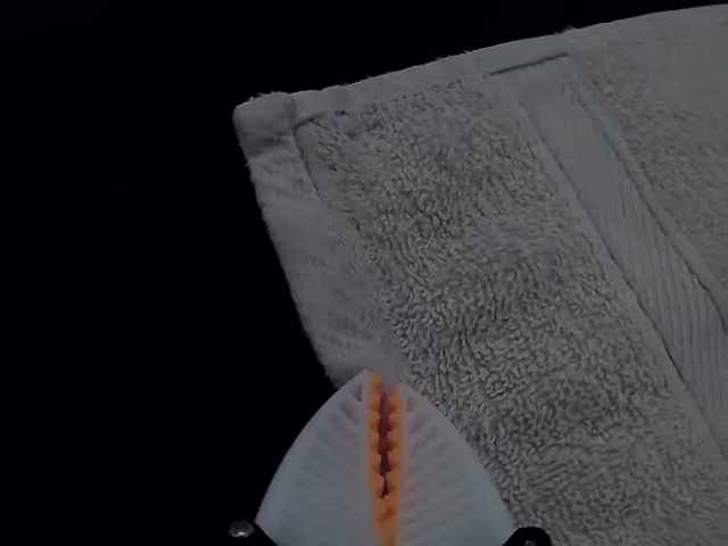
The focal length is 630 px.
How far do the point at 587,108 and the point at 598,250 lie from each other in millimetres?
43

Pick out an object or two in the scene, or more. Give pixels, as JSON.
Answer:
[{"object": "towel", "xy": [478, 228]}]

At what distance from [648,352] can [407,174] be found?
0.067 metres

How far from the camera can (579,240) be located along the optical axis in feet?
0.448

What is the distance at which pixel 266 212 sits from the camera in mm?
134

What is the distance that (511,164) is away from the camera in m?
0.143

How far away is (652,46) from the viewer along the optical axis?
0.170 metres

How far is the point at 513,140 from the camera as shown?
0.147m

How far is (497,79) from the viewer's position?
0.156 metres

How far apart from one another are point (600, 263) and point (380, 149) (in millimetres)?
57

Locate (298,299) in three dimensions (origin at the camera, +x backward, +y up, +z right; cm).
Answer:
(-12.7, -0.3, -1.9)

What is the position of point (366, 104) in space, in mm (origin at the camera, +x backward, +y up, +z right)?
(-148, 44, -6)

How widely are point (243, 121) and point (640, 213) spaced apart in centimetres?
9.9

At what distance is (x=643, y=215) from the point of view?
14.3 cm

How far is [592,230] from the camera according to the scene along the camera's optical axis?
5.50 inches

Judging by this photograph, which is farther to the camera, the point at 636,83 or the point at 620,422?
the point at 636,83
